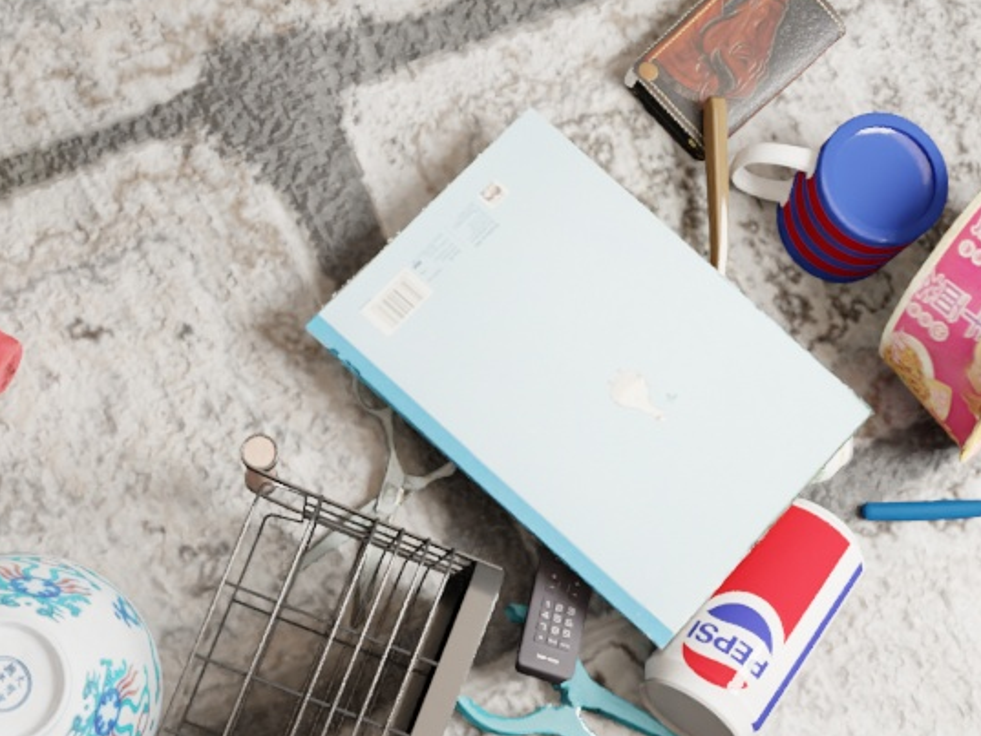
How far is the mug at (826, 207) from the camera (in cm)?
94.5
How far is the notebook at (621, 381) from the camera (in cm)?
88.9
